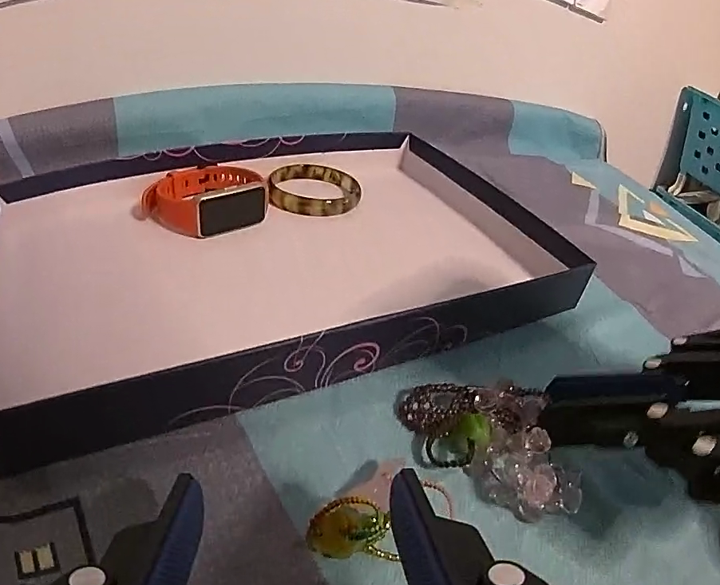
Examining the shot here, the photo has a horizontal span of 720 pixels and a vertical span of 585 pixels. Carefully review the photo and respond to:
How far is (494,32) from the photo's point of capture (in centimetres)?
47.8

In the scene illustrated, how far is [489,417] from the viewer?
177 mm

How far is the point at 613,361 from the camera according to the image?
238mm

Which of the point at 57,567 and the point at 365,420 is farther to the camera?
the point at 365,420

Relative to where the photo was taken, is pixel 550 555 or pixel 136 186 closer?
pixel 550 555

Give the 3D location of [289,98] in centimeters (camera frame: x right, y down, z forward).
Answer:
(-5.6, -16.8, 39.6)

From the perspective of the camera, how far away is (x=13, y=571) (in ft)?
0.33

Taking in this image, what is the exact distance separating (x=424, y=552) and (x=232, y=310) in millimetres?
153

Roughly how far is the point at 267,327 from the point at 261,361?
5.1 cm

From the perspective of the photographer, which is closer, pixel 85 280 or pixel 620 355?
pixel 85 280

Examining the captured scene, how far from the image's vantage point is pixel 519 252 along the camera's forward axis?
0.30 metres

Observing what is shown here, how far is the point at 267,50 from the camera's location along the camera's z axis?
377 mm

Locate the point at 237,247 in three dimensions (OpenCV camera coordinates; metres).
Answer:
(-0.064, -0.025, 0.254)

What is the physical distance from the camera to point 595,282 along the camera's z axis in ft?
0.99

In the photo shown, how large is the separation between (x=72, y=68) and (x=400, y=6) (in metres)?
0.29

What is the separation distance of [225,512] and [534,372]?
0.496 ft

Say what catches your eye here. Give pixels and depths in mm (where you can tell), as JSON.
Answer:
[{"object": "gold-green bracelet", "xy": [347, 531]}, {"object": "dark blue tray", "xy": [275, 362], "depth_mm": 162}, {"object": "blue perforated rack", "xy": [714, 152]}, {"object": "mottled bangle", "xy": [315, 191]}, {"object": "dark beaded bracelet", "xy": [439, 403]}, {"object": "green ring", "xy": [467, 435]}]

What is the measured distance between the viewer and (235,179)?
0.30 meters
